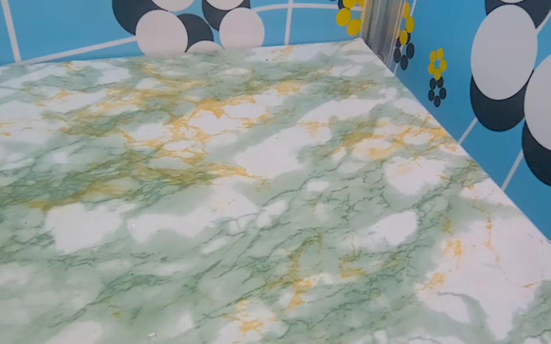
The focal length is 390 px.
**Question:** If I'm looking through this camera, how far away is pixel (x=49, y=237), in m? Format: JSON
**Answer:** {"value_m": 0.257}

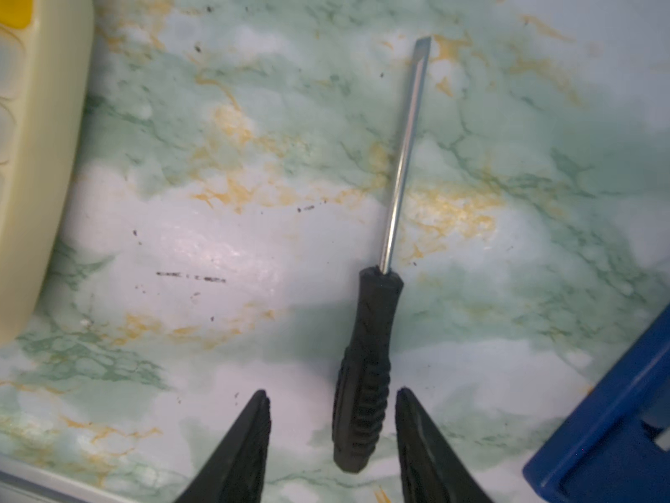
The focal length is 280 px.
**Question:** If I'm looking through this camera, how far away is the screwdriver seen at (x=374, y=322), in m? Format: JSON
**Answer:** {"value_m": 0.101}

